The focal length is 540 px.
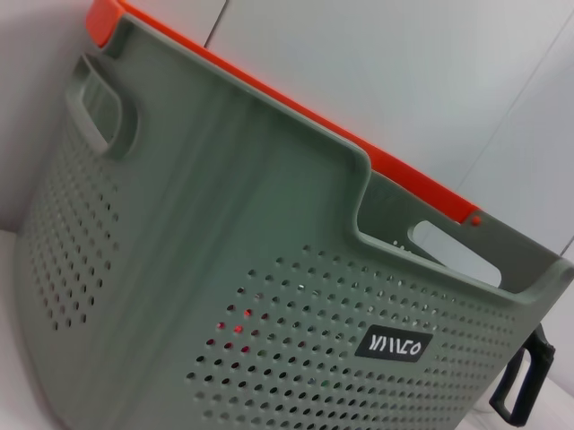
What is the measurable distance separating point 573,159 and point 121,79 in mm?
733

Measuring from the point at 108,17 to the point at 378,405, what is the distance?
0.280 meters

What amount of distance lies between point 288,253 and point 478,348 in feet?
0.644

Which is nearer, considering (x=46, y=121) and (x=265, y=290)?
(x=265, y=290)

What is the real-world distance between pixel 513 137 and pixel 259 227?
57.3 cm

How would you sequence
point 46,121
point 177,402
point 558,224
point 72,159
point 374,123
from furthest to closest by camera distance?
point 558,224 > point 374,123 > point 46,121 > point 72,159 > point 177,402

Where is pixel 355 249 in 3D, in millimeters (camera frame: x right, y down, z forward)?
(37, 15, 272)

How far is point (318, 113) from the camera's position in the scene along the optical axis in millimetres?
539

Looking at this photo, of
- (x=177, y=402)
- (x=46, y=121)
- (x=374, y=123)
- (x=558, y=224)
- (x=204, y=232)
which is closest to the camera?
(x=204, y=232)

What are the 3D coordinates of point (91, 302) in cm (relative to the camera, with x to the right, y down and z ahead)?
(-9.6, 4.2, 27.7)

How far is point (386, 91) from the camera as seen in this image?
0.570 m

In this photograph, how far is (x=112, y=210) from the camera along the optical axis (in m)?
0.269

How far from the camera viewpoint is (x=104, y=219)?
0.274 meters

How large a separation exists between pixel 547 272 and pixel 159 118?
281 mm

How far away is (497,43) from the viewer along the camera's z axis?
24.30 inches

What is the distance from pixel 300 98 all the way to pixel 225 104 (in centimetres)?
30.8

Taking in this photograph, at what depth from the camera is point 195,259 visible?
241 mm

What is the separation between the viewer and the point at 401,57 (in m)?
0.559

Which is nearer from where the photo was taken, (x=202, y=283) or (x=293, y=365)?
(x=202, y=283)

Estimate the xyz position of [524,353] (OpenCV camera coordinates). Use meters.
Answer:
(0.256, 0.142, 0.582)

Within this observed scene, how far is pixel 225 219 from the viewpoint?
23.6 centimetres

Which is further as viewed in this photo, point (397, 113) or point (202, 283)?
point (397, 113)

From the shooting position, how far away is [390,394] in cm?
34.8
